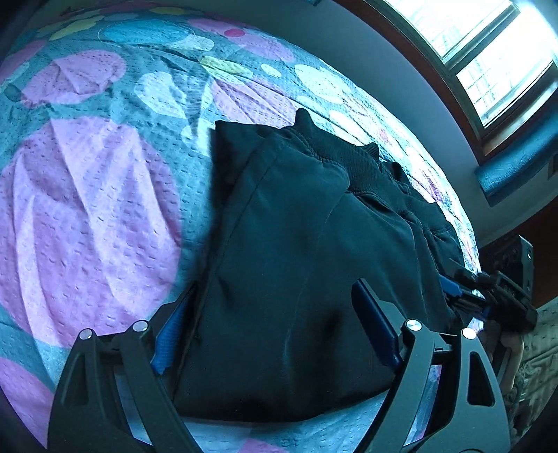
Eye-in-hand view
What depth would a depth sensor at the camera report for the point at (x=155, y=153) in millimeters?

About 128 millimetres

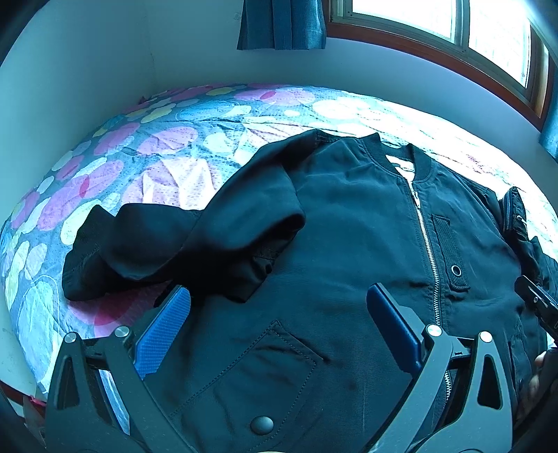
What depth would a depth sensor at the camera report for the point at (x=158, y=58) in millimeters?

About 737 millimetres

